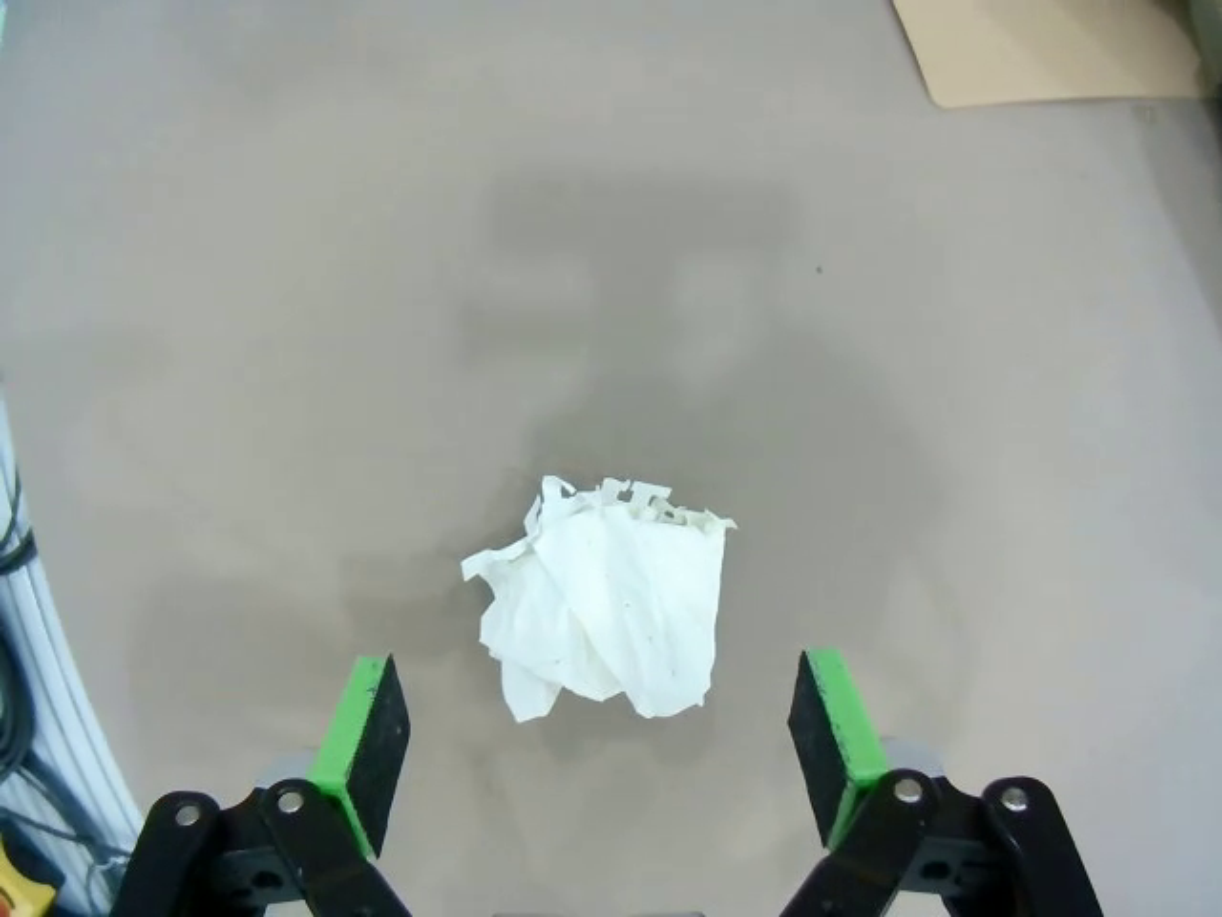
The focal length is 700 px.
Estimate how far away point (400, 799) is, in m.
0.20
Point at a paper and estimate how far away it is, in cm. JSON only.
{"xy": [600, 612], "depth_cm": 16.2}
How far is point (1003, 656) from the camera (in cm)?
18.9
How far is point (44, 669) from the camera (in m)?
0.36
